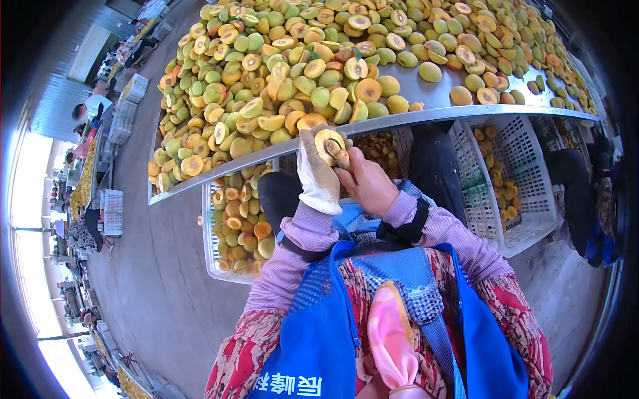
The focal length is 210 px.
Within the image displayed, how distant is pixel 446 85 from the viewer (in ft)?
1.29

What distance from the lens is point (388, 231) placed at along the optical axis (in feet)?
1.03

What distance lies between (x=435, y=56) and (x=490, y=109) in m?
0.20

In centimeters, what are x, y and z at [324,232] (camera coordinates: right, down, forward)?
(1.1, 3.9, 30.9)

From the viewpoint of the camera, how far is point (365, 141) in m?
0.82

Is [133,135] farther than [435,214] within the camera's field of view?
Yes

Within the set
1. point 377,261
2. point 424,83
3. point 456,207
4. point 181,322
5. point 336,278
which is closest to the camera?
point 336,278

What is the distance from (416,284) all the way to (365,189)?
0.489 ft

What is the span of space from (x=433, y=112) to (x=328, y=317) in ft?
1.42

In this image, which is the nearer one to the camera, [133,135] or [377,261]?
[377,261]

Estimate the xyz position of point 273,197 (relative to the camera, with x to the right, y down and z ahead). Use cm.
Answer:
(-10.2, -2.1, 46.8)

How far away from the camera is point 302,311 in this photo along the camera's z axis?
20.3 centimetres

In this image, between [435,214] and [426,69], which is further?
[426,69]

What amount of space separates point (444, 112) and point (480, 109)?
0.11 m

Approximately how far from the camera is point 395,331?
14.8 cm

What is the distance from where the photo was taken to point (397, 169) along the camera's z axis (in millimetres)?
774

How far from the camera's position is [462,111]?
340 millimetres

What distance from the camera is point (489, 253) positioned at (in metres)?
0.21

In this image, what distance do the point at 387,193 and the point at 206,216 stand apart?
723 millimetres

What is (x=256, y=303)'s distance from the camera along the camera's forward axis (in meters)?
0.27

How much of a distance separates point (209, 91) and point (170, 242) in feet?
3.92

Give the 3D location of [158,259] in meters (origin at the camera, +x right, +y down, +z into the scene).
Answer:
(-1.278, 0.423, 1.237)

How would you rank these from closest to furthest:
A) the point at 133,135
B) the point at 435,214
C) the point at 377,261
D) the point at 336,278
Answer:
the point at 336,278
the point at 377,261
the point at 435,214
the point at 133,135
